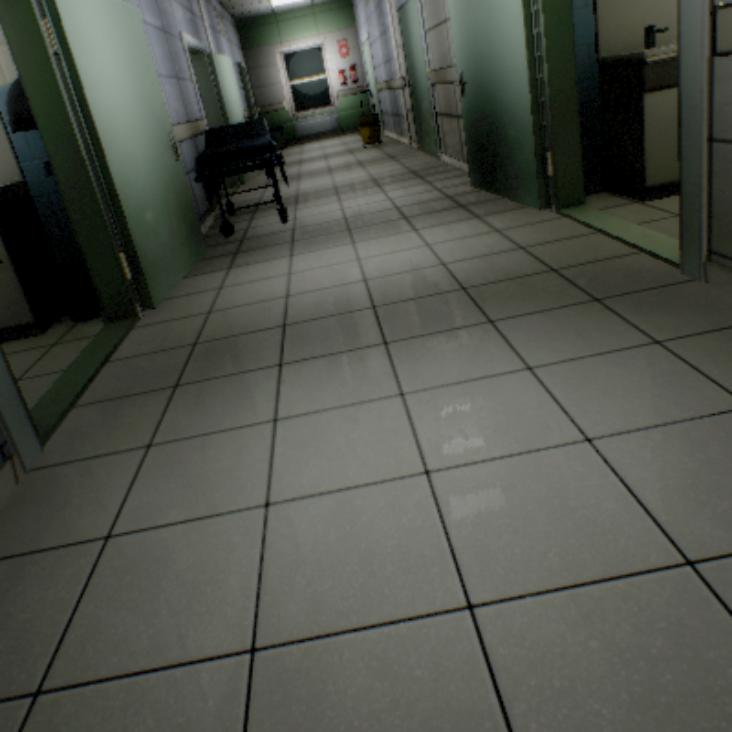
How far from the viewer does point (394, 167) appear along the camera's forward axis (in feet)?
25.9

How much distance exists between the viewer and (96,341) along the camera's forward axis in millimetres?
3448

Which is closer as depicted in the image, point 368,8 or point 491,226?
point 491,226

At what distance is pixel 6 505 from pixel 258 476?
936 millimetres

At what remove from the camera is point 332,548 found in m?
1.64

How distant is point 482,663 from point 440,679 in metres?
0.09

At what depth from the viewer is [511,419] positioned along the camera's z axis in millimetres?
2022

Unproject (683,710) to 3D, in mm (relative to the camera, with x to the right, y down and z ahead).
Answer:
(556, 599, 1142)

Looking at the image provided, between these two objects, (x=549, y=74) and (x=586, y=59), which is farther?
(x=586, y=59)

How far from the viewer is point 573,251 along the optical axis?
11.2ft

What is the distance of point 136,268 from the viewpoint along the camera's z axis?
3693 mm

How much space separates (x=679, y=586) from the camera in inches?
53.6

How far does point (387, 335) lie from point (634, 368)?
3.59 feet

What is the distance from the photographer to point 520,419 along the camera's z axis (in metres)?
2.01

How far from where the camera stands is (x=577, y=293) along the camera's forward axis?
2863mm

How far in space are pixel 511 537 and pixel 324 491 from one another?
1.89ft

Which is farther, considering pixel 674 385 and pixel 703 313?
pixel 703 313

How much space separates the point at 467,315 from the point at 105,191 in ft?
7.65

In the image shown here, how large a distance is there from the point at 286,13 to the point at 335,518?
15.5 m

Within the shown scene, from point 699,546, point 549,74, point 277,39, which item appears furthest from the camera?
point 277,39

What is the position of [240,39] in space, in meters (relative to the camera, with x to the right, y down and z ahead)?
(-3.23, -8.39, 14.01)

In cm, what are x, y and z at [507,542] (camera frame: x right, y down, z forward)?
(35, 43, 155)

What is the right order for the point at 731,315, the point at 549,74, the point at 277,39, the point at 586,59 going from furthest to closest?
the point at 277,39 → the point at 586,59 → the point at 549,74 → the point at 731,315
